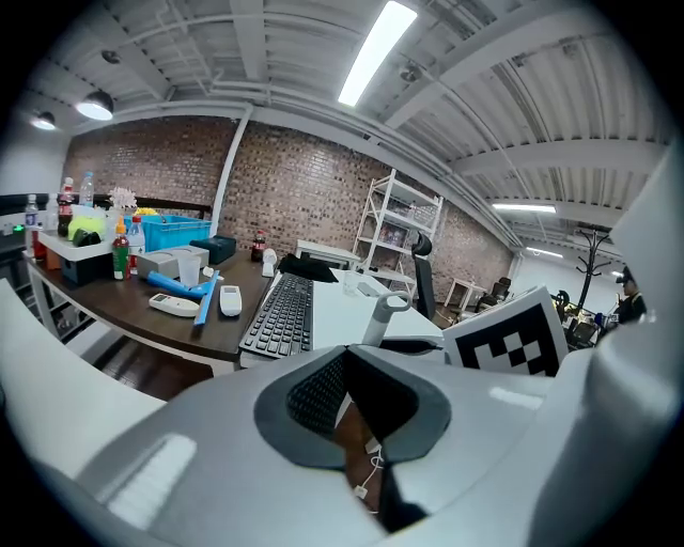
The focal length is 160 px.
[request] Give the depth of the broom near (386, 317) relative to the camera. Tell me briefly.
[reply] About 17cm from the camera.
[request] dist point (412, 391) to the broom near (386, 317)? Tell me briefly.
[reply] Looks like 12cm.
[request] i need the depth for point (423, 183)
Tell me briefly.
[reply] That's 266cm.
